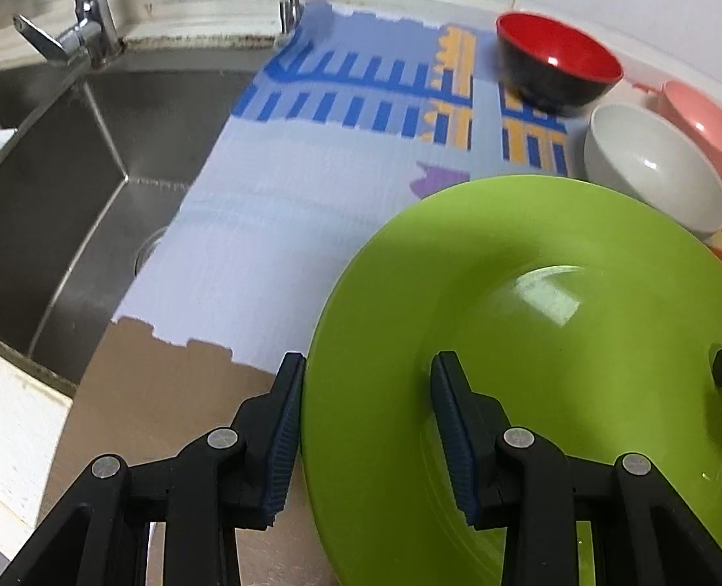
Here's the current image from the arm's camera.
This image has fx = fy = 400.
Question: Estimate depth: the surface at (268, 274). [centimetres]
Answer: 21.9 cm.

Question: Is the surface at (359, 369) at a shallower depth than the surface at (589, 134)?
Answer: Yes.

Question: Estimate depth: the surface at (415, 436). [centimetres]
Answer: 11.2 cm.

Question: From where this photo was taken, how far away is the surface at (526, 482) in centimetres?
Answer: 6.6 cm.

